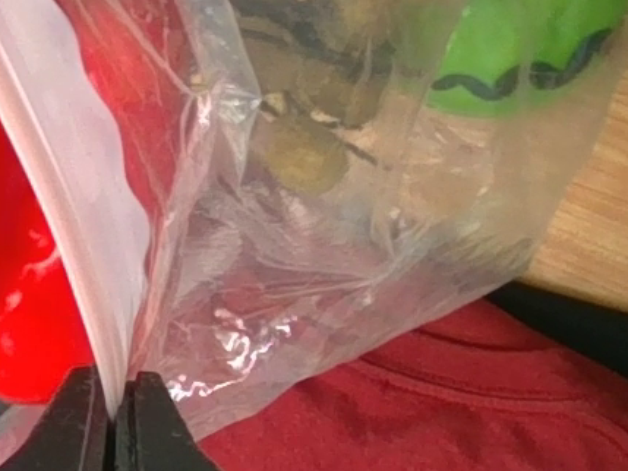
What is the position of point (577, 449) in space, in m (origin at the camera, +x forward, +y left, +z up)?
(0.352, -0.089, -0.075)

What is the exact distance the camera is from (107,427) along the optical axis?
115 millimetres

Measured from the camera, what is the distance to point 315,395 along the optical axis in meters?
0.387

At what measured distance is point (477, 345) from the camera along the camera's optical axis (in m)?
0.368

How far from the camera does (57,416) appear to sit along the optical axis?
0.115 m

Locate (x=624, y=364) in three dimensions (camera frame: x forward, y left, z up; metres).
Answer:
(0.372, -0.109, -0.048)

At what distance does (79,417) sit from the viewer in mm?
115

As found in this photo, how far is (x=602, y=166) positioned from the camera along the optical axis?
372mm

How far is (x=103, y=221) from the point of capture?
0.401ft

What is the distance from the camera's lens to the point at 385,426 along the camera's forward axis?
37.8 centimetres

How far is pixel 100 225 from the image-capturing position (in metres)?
0.122
